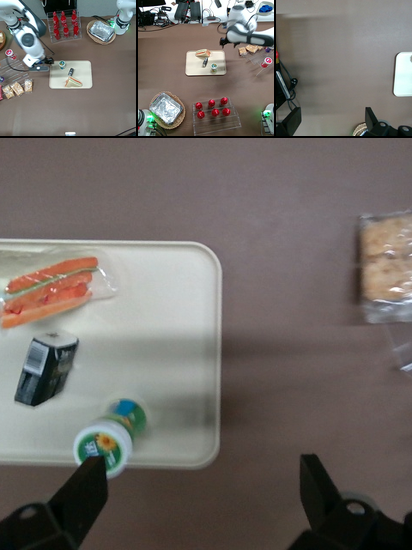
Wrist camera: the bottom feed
Looking down the gripper's axis, how far ahead of the tips is the tray at 163,309? Report lengths in cm.
23.3

How far do the fingertips need to slide left or right to match up with the tray at 163,309? Report lengths in cm.
left: 6.4

